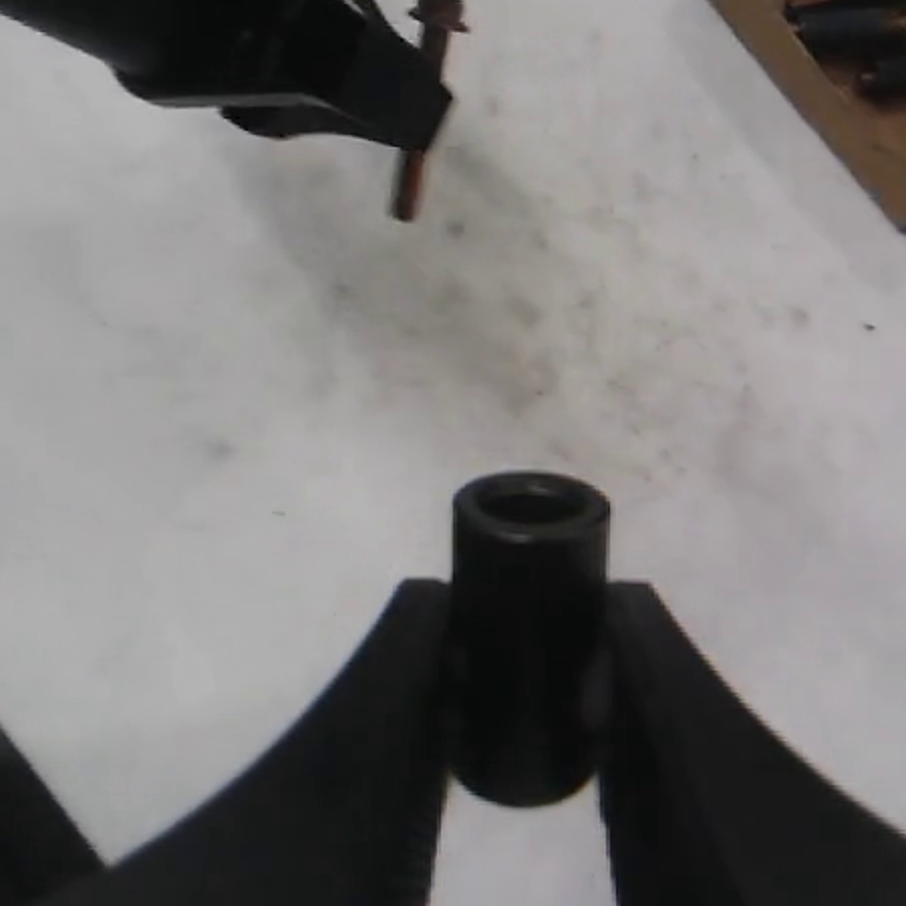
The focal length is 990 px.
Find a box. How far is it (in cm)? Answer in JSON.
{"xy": [852, 131], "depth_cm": 42.8}
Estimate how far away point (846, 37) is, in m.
0.440
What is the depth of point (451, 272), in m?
0.419
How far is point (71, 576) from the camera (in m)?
0.379
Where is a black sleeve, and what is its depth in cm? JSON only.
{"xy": [530, 554], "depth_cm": 10.3}
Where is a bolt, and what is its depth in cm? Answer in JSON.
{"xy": [411, 186], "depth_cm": 34.6}
